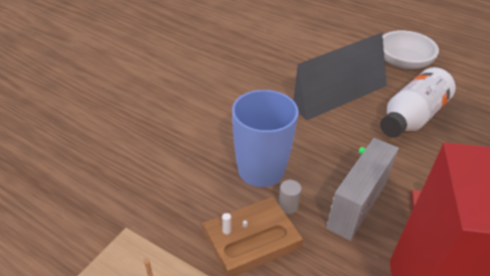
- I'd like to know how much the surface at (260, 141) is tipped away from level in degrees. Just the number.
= 88
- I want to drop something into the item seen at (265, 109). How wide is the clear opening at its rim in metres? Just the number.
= 0.066
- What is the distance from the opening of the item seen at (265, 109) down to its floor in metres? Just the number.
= 0.086
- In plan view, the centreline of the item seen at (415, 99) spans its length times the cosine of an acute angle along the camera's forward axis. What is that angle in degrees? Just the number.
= 42
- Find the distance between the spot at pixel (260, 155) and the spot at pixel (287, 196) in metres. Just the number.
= 0.053
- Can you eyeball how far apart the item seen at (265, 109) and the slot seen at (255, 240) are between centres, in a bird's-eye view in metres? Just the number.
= 0.116
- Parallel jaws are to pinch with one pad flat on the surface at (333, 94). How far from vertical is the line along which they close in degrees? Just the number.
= 65
